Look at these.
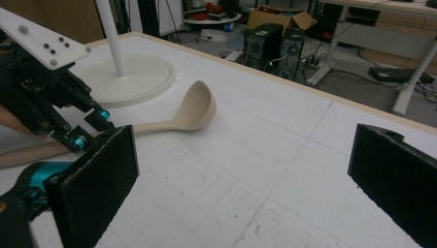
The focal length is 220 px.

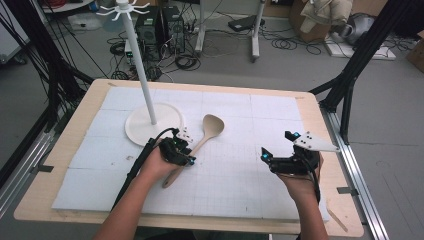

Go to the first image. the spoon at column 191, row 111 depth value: 13.3 inches
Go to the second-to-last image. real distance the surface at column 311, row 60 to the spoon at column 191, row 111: 79.3 inches
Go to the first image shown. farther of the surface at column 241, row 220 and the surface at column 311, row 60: the surface at column 311, row 60
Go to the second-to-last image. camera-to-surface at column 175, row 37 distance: 101.7 inches
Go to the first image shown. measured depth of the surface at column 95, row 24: 73.3 inches
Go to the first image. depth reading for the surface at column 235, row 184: 10.3 inches
